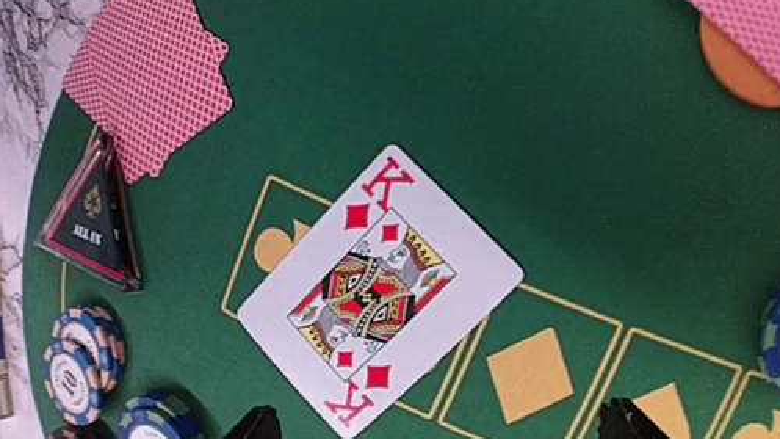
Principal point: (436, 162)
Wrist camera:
**Question:** Where does the card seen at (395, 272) lie, in centimetres, relative to the point between the gripper's closed fingertips? Use camera axes x right, y down, z forward.
**Answer:** [-1.5, -1.5, 8.4]

